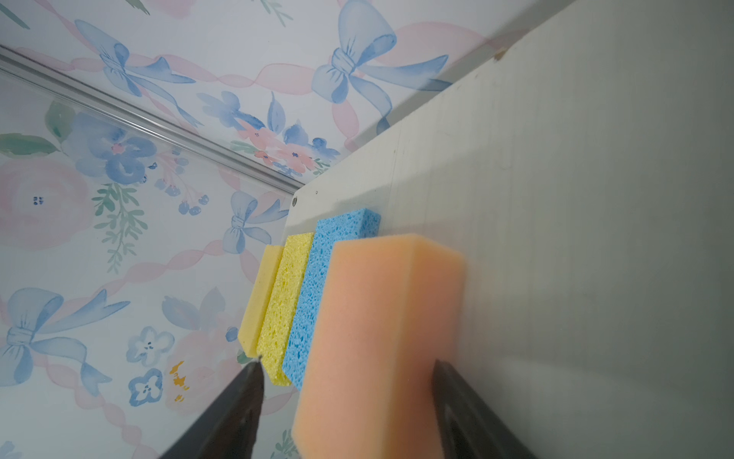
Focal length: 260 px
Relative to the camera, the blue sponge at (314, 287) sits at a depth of 8 in.
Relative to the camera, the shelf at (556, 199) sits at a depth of 3 in.
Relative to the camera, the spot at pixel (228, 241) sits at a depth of 24 in.
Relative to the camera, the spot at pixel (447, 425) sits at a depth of 3 in.
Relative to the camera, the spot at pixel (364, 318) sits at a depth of 4 in.
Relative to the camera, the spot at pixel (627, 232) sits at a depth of 3 in.
